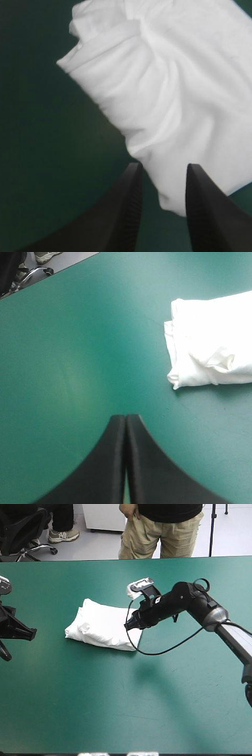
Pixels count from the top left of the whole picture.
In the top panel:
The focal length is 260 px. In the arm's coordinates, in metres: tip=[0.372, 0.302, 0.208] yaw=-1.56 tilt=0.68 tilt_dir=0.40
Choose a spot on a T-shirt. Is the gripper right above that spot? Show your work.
T-shirt: pixel (204, 94)
Going straight down, the gripper lands at: (200, 183)
Gap right in the image ~ 0.005 m
Gap up in the image ~ 0.085 m
Image right, in the arm's axes = (cos(yaw), sin(yaw)) = (cos(-1.56), sin(-1.56)) = (0.011, -1.000)
Image up, in the arm's axes = (-sin(yaw), cos(yaw)) = (1.000, 0.011)
Move = gap right * image right + gap up * image up = 0.005 * (0.011, -1.000) + 0.085 * (1.000, 0.011) = (0.085, -0.004) m
Goal = tip + move = (0.372, 0.302) + (0.085, -0.004) = (0.457, 0.298) m
Distance to move = sqrt(0.085**2 + (-0.004)**2) = 0.085 m
Lined up (within 0.02 m)? 0.085 >= 0.02, so no
